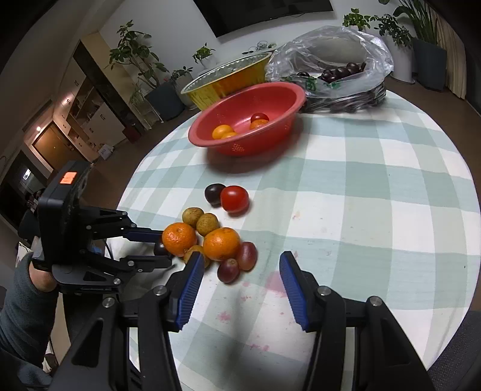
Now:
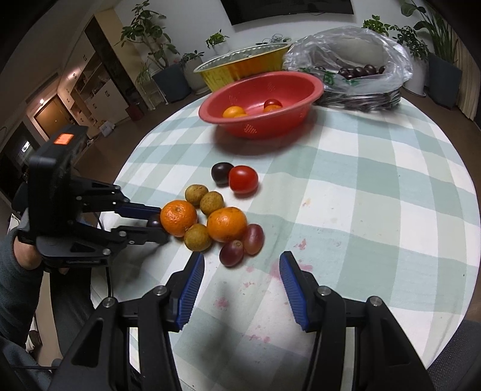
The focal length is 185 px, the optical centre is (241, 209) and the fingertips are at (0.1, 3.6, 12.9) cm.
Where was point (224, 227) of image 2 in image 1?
[218, 248]
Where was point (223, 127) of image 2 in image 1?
[213, 148]
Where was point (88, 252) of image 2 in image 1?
[100, 281]
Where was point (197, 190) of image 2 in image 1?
[193, 213]
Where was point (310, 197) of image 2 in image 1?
[300, 209]
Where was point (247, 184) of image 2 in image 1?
[238, 203]
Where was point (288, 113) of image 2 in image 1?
[273, 127]
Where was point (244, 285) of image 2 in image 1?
[242, 299]
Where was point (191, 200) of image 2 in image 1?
[189, 223]
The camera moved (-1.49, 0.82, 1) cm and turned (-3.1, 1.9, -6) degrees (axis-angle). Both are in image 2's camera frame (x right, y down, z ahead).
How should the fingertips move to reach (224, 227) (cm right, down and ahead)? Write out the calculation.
In image 1: (218, 248)
Lens distortion: too large to triangulate
Depth by eye ≈ 15.5 cm
Right of the camera = (x − centre x) × depth ÷ focal length = (224 − 241) × 15.5 ÷ 185 = -1.4 cm
Down from the camera = (y − centre y) × depth ÷ focal length = (227 − 209) × 15.5 ÷ 185 = 1.5 cm
From the fingertips = (right, down, depth) − fingertips = (-1.4, 1.5, 15.5) − (0.1, 3.6, 12.9) = (-1.5, -2.1, 2.6) cm
Between the fingers? no
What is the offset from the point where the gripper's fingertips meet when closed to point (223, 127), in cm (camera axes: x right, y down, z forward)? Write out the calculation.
In image 1: (213, 148)
Lens distortion: small
Without the rotation = (213, 148) rotated by (3.1, -1.9, 6) degrees = (213, 133)
Parallax in x = 213 − 223 = -10 px
Pixels from centre = 213 − 241 = -28 px
Depth = (focal length × move right − pixels from centre × move ahead) ÷ parallax = (185 × (-1.49) − (-28) × 1) ÷ (-10) = (-275.65 − (-28)) ÷ (-10) = -247.65 ÷ (-10) = 24.8 cm
Right of the camera ≈ -2.5 cm
Down from the camera ≈ -11.9 cm
From the fingertips = (right, down, depth) − fingertips = (-2.5, -11.9, 24.8) − (0.1, 3.6, 12.9) = (-2.6, -15.5, 11.9) cm
Between the fingers? no
